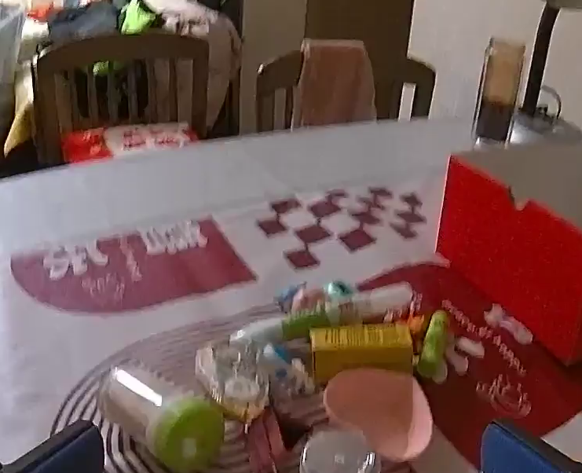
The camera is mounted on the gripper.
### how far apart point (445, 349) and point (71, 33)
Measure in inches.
83.6 inches.

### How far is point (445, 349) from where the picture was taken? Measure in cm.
44.3 centimeters.

